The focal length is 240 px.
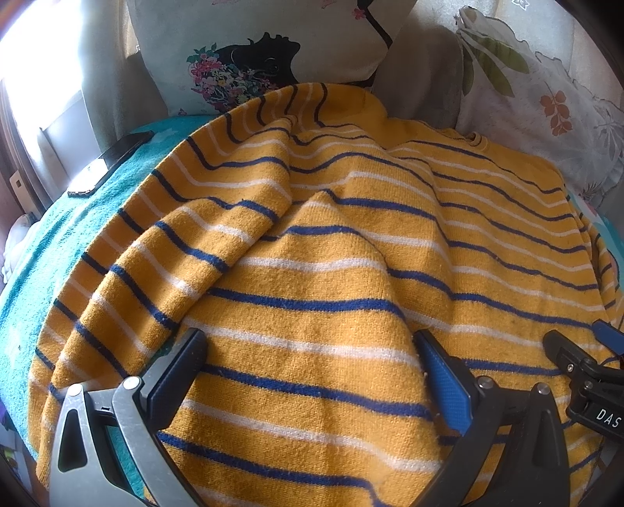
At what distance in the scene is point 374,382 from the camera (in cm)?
7.6

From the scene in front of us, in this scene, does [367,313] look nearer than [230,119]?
Yes

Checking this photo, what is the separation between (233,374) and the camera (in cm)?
9.5

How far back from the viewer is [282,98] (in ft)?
0.680

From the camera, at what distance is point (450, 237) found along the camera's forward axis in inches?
5.54

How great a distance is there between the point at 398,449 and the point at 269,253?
10.6cm

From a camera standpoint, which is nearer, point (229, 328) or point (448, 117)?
point (229, 328)

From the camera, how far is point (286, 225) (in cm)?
13.6

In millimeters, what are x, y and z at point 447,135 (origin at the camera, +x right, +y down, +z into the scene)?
(189, -170, 253)

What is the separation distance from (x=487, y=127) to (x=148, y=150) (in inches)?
19.51

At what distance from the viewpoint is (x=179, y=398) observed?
71mm

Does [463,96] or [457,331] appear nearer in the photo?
[457,331]

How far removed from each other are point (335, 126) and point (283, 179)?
115 mm

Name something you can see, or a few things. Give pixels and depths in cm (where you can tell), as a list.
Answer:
- dark phone [110,161]
- sleeve [164,241]: 12.6 cm

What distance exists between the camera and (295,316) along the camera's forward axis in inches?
4.29

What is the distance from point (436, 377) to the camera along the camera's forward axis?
0.076 m

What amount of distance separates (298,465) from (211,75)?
37.2 cm

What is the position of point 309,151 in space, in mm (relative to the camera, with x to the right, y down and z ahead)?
(1, -92, 187)
